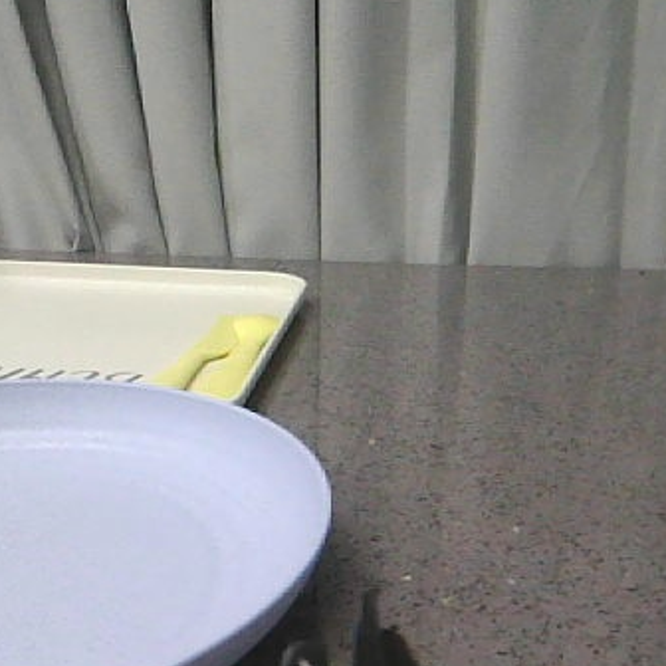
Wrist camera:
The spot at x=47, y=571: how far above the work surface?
0.0 inches.
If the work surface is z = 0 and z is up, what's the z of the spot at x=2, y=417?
0.7 inches.
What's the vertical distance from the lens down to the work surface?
6.6 inches.
